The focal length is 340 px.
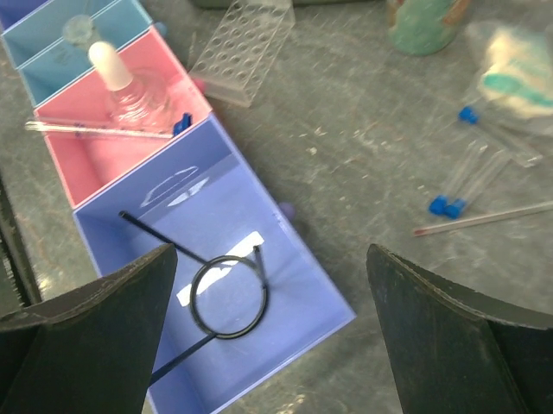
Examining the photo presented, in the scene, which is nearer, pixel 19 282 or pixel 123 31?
pixel 19 282

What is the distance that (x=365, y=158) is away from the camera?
35.6 centimetres

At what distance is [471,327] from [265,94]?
37.7 centimetres

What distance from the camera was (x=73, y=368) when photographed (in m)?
0.074

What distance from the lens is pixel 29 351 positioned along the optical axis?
62mm

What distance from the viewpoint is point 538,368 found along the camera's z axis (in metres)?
0.055

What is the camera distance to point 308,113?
387 millimetres

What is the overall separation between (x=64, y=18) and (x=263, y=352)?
50.5 centimetres

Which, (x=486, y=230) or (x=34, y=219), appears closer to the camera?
(x=486, y=230)

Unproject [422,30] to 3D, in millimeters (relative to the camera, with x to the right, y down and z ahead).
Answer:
(150, -181, 342)

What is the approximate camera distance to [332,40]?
41.1 centimetres

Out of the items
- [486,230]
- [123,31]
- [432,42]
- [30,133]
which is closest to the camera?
[486,230]

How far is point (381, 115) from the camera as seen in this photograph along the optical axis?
1.202 ft

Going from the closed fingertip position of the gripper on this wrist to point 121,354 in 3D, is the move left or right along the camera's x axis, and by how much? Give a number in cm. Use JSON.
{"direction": "left", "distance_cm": 4.3}

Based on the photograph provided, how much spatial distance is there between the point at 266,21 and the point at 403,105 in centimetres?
19.1

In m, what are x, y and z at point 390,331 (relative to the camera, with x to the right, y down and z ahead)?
(0.042, 0.045, 0.122)

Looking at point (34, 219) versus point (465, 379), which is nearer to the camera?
point (465, 379)

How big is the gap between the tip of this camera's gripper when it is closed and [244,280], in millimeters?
198

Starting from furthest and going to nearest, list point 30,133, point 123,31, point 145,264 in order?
point 30,133 → point 123,31 → point 145,264

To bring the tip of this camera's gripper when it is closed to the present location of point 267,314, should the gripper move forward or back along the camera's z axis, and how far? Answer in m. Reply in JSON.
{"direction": "forward", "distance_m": 0.174}

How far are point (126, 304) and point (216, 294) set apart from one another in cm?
24.6

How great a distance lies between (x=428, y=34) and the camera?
0.346 meters

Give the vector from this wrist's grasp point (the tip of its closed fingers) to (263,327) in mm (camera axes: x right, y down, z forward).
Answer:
(-9, 93, 171)

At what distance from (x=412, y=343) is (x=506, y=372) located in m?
0.042

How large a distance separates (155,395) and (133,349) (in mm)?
192

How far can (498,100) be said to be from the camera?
12.25 inches

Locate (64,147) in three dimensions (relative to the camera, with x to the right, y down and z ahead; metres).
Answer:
(-0.241, -0.070, 0.383)
